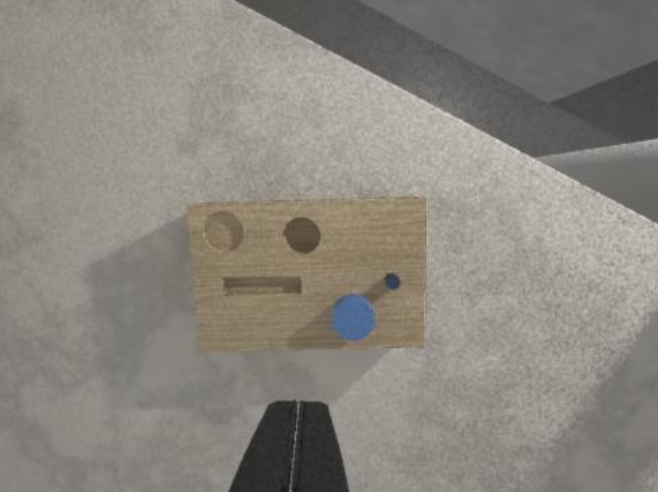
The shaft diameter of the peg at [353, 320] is 3.0 cm.
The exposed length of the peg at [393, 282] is 1.0 cm.
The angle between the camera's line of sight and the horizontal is 83 degrees.
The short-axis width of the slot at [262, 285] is 1.4 cm.
